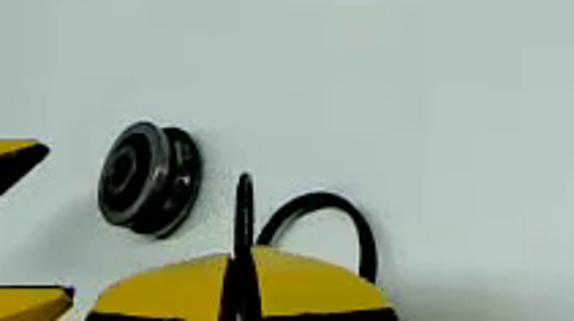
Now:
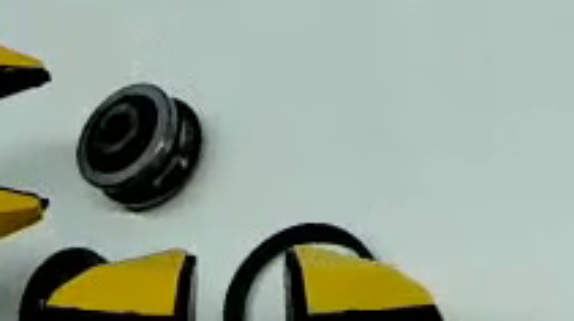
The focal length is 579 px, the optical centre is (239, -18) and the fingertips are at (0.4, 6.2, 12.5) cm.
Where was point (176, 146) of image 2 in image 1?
[174, 167]
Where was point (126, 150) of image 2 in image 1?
[131, 185]
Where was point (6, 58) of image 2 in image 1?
[8, 146]
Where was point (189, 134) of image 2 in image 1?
[185, 154]
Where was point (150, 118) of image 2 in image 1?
[145, 150]
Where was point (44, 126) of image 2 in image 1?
[68, 193]
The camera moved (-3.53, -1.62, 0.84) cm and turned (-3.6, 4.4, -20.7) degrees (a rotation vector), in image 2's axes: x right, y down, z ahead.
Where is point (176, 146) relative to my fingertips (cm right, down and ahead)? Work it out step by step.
In image 1: (174, 167)
Lens distortion: small
Without the rotation = (174, 167) rotated by (3.6, -4.4, 20.7) degrees = (76, 88)
Disparity in x = 76 − 176 = -100 px
Pixels from centre = 76 − 239 = -163 px
Depth = (focal length × move right − pixels from centre × move ahead) / disparity = (579 × (-3.53) − (-163) × 0.84) / (-100) = (-2043.87 − (-136.92)) / (-100) = -1906.95 / (-100) = 19.1 cm
Right of the camera ≈ -2.1 cm
Down from the camera ≈ 5.6 cm
Offset = (right, down, depth) − fingertips = (-2.1, 5.6, 19.1) − (0.4, 6.2, 12.5) = (-2.5, -0.6, 6.6) cm
If I closed now, would that point be between the fingertips? no
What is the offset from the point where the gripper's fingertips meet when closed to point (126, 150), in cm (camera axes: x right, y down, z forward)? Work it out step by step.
In image 1: (131, 185)
Lens distortion: significant, but it mostly cancels in the depth
Without the rotation = (131, 185) rotated by (3.6, -4.4, 20.7) degrees = (28, 91)
Disparity in x = 28 − 126 = -98 px
Pixels from centre = 28 − 239 = -211 px
Depth = (focal length × move right − pixels from centre × move ahead) / disparity = (579 × (-3.53) − (-211) × 0.84) / (-98) = (-2043.87 − (-177.24)) / (-98) = -1866.63 / (-98) = 19.0 cm
Right of the camera ≈ -3.9 cm
Down from the camera ≈ 5.8 cm
Offset = (right, down, depth) − fingertips = (-3.9, 5.8, 19.0) − (0.4, 6.2, 12.5) = (-4.3, -0.4, 6.5) cm
If I closed now, would that point be between the fingertips? no
